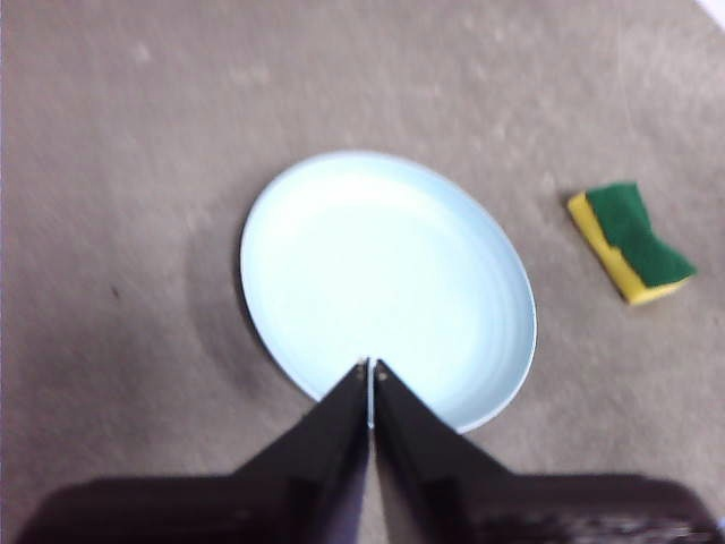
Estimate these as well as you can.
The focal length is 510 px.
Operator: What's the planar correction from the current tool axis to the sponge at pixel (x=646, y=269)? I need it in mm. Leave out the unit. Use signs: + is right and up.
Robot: (+220, -71)
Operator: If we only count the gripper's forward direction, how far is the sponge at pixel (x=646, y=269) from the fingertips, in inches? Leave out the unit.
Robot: 10.8
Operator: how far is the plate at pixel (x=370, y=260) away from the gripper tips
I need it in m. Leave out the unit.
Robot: 0.219
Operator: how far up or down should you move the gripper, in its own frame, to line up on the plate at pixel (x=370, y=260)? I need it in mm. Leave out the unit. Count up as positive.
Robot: -42
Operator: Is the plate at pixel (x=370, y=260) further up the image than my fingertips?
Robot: yes
